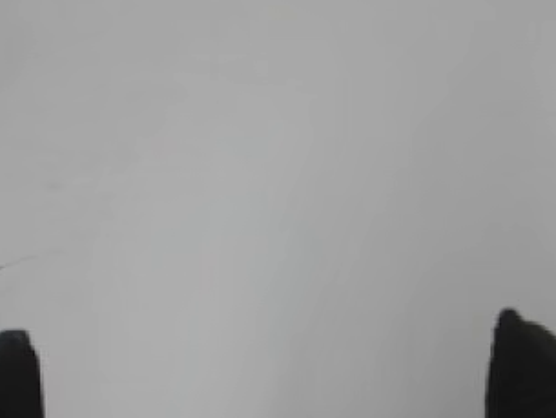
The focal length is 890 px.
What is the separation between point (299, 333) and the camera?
0.368 m

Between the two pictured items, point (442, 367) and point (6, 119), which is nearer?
point (442, 367)

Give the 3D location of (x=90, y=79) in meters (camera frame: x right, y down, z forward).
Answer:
(-0.094, -0.065, 0.447)

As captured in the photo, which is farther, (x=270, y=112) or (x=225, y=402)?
(x=270, y=112)

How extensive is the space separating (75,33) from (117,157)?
8.6 centimetres

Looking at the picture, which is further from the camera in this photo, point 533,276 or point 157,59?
point 157,59

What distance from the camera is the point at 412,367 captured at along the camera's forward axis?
14.13 inches

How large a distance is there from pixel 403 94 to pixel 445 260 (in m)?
0.095

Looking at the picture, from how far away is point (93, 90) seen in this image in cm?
44.3

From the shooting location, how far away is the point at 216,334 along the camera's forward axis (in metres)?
0.368

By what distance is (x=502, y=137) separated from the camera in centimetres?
42.1

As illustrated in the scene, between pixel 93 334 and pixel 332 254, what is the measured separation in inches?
4.19

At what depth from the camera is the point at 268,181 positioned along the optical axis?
410 millimetres

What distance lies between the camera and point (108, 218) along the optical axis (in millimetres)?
401

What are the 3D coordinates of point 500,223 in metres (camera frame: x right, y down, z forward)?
(0.098, 0.006, 0.395)

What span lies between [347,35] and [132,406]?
220 millimetres

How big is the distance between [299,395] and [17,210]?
0.154 m

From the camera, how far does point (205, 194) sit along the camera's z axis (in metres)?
0.407

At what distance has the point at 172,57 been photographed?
0.455 m

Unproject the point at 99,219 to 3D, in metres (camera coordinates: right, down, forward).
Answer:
(-0.080, 0.005, 0.401)

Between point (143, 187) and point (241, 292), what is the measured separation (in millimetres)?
72
